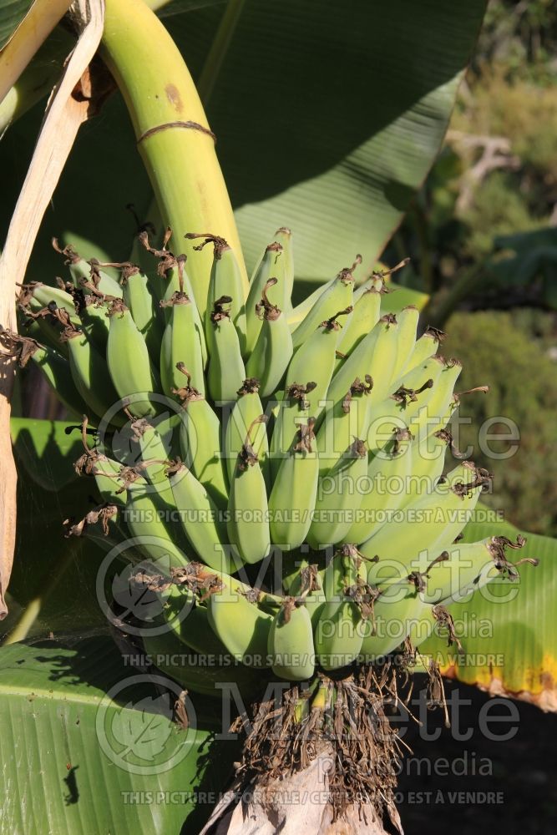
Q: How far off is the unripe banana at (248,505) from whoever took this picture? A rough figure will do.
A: 0.94 meters
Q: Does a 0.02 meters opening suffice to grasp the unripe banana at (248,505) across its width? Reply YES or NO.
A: NO
